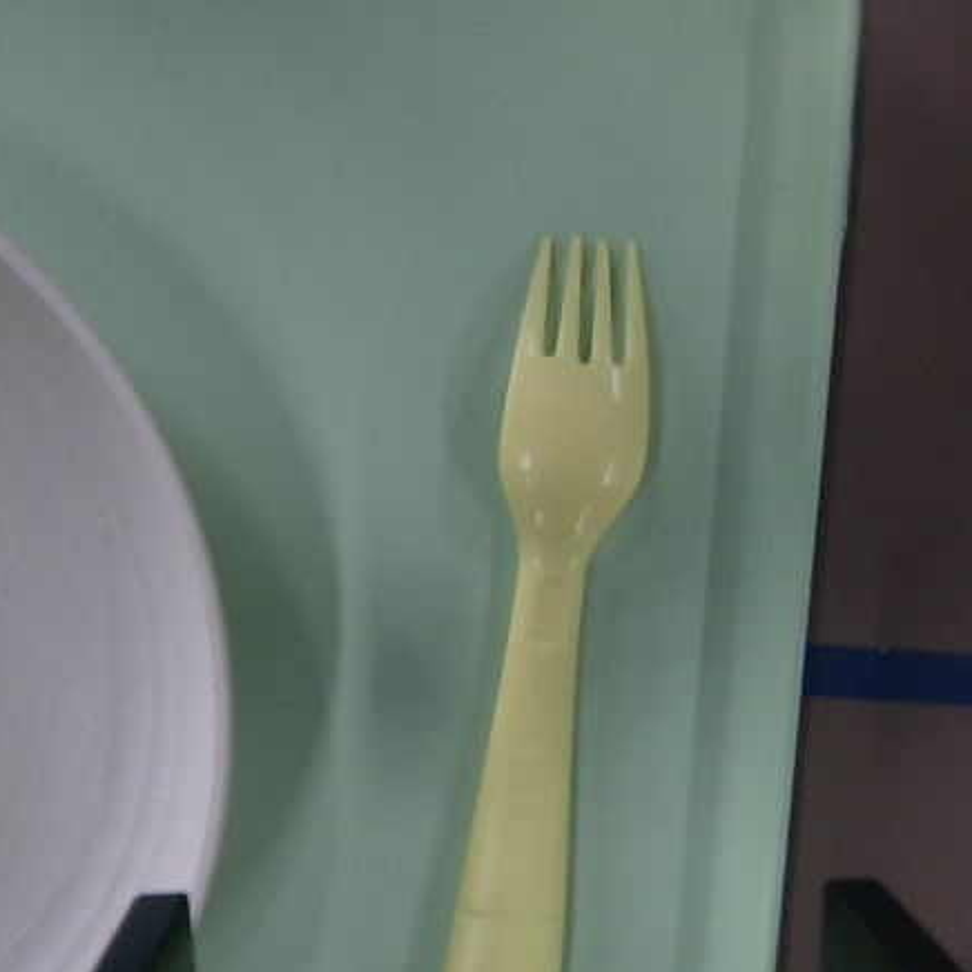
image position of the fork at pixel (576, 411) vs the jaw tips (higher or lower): higher
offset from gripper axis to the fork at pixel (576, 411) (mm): right 14, up 77
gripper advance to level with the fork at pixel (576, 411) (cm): 3
